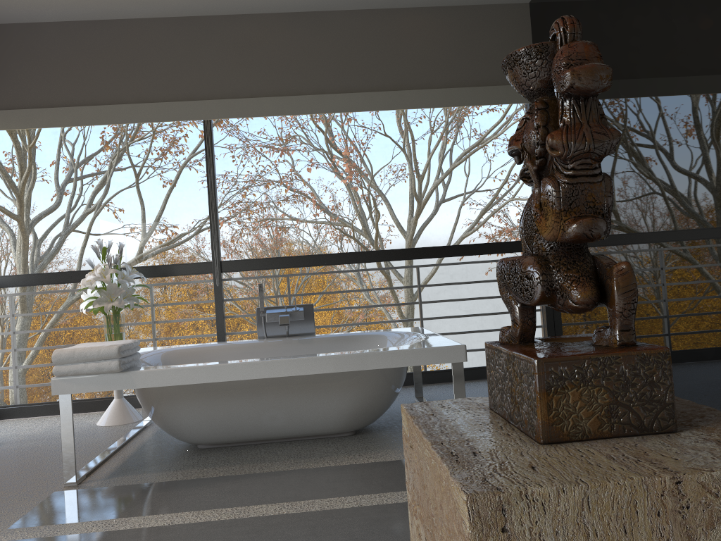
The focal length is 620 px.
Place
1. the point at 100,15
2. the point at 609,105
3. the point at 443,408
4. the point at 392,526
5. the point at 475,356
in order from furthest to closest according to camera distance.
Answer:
the point at 475,356 > the point at 100,15 > the point at 609,105 > the point at 392,526 > the point at 443,408

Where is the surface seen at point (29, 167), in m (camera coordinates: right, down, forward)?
(-7.82, -2.29, 14.78)

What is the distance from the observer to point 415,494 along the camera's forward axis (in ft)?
2.19

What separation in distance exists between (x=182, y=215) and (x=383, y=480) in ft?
15.7

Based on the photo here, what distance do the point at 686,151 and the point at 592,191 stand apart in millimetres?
2942

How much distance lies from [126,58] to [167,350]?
2.37m

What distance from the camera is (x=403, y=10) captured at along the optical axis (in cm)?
498

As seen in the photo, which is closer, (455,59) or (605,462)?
(605,462)

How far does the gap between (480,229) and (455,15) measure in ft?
8.32

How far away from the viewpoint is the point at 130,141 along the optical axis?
18171 mm

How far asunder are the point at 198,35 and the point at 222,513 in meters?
3.77

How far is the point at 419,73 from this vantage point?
16.3 feet

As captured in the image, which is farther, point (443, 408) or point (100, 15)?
point (100, 15)

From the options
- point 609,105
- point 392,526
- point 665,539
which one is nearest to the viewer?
point 665,539

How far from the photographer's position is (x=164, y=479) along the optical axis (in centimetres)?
288

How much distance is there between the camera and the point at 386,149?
273 inches

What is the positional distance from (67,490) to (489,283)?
4.88m

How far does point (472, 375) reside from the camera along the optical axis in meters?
4.96

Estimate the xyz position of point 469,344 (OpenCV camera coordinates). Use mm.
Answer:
(1175, 864, 6702)

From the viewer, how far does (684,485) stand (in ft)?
1.40

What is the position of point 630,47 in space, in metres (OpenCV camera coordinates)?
(1.54, -1.23, 3.55)

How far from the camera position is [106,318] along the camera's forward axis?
428 centimetres

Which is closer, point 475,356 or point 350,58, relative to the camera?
point 350,58
